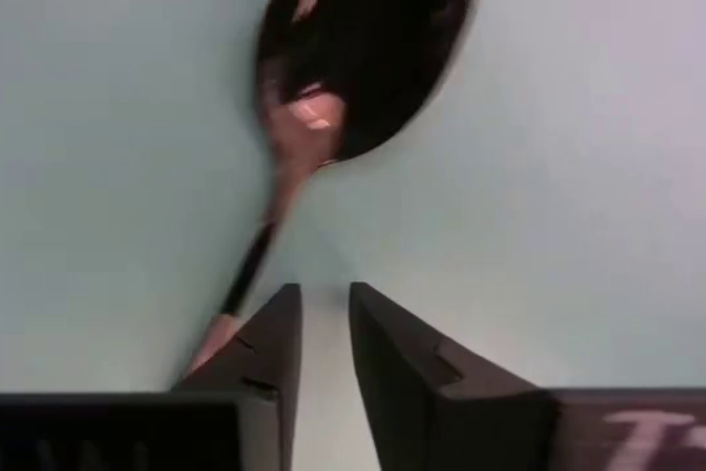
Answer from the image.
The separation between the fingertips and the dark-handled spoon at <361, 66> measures 5.7 cm.
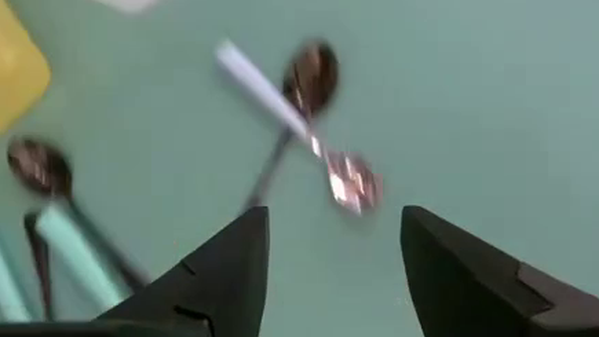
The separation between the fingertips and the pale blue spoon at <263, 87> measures 22.0 cm.
